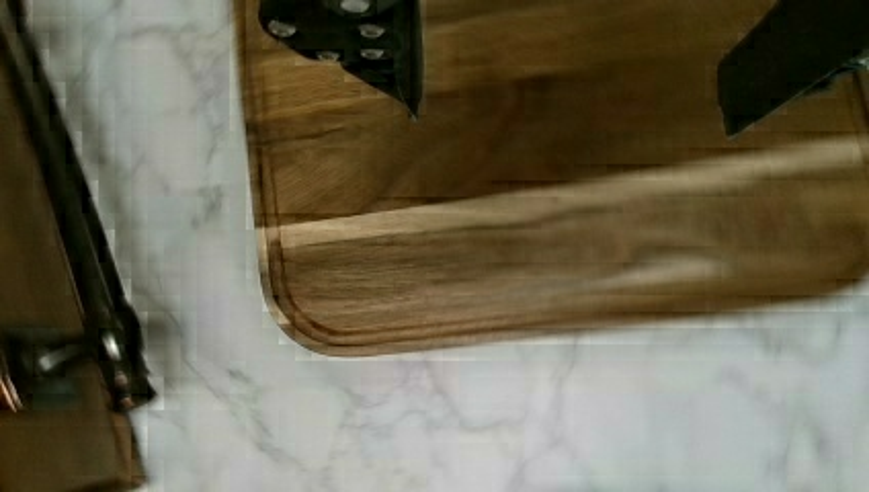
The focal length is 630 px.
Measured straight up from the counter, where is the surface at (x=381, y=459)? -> 0.000 m
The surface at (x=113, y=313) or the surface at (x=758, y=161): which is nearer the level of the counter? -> The surface at (x=758, y=161)
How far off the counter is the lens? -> 0.407 m
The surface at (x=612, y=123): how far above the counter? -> 0.015 m
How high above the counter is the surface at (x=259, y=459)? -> 0.000 m
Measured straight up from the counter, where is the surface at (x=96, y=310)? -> 0.079 m
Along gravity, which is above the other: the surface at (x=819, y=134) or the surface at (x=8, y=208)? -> The surface at (x=8, y=208)
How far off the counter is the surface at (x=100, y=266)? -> 0.077 m
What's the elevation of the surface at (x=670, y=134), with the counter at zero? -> 0.016 m
